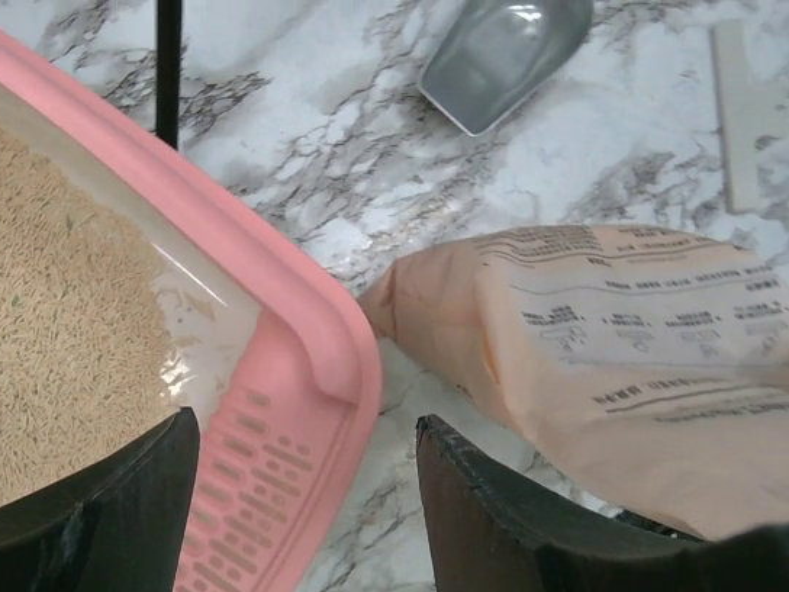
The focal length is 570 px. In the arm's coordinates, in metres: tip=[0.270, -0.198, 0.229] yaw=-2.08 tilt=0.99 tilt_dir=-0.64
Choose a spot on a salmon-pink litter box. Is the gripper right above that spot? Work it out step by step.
Salmon-pink litter box: pixel (279, 383)
Where the gripper would land: (266, 421)
Error right in the picture ≈ 0.006 m
Error up in the picture ≈ 0.018 m
Picture right, in the arm's axes = (cos(yaw), sin(yaw)) = (cos(-2.08), sin(-2.08)) = (-0.487, -0.873)
Picture up, in the arm's axes = (-sin(yaw), cos(yaw)) = (0.873, -0.487)
Move = error right × picture right + error up × picture up = 0.006 × (-0.487, -0.873) + 0.018 × (0.873, -0.487) = (0.013, -0.014) m
New position = tip + move = (0.270, -0.198) + (0.013, -0.014) = (0.283, -0.212) m
Distance to move = √(0.013² + (-0.014)²) = 0.019 m
Lined up (within 0.02 m)? 0.019 < 0.02, so yes
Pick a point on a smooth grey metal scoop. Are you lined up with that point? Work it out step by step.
Smooth grey metal scoop: pixel (502, 47)
Where the gripper would land: (266, 421)
Error right in the picture ≈ 0.173 m
Error up in the picture ≈ 0.264 m
Picture right, in the arm's axes = (cos(yaw), sin(yaw)) = (cos(-2.08), sin(-2.08)) = (-0.487, -0.873)
Picture up, in the arm's axes = (-sin(yaw), cos(yaw)) = (0.873, -0.487)
Move = error right × picture right + error up × picture up = 0.173 × (-0.487, -0.873) + 0.264 × (0.873, -0.487) = (0.146, -0.280) m
New position = tip + move = (0.270, -0.198) + (0.146, -0.280) = (0.416, -0.478) m
Distance to move = √(0.146² + (-0.280)²) = 0.316 m
Lined up (within 0.02 m)? 0.316 ≥ 0.02, so no
